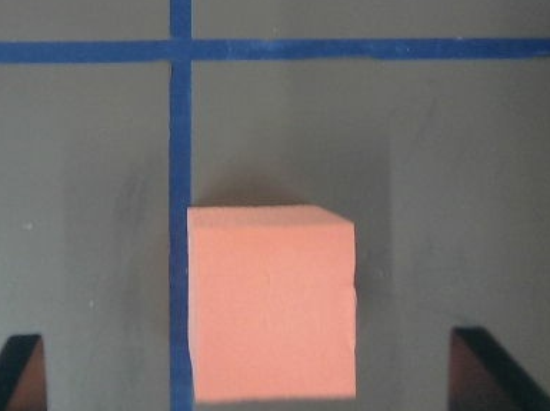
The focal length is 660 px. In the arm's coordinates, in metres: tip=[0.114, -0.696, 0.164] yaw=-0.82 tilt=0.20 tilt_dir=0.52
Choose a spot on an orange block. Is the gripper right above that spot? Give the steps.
Orange block: pixel (270, 269)
Where the gripper would land: (219, 288)
Gap right in the image ~ 0.019 m
Gap up in the image ~ 0.006 m
Image right, in the arm's axes = (cos(yaw), sin(yaw)) = (cos(-0.82), sin(-0.82)) = (0.682, -0.731)
Image up, in the arm's axes = (-sin(yaw), cos(yaw)) = (0.731, 0.682)
Move = gap right * image right + gap up * image up = 0.019 * (0.682, -0.731) + 0.006 * (0.731, 0.682) = (0.017, -0.010) m
Target = tip + move = (0.114, -0.696) + (0.017, -0.010) = (0.131, -0.706) m
Distance to move = sqrt(0.017**2 + (-0.010)**2) = 0.01972 m
Lined up (within 0.02 m)? 0.01972 < 0.02, so yes
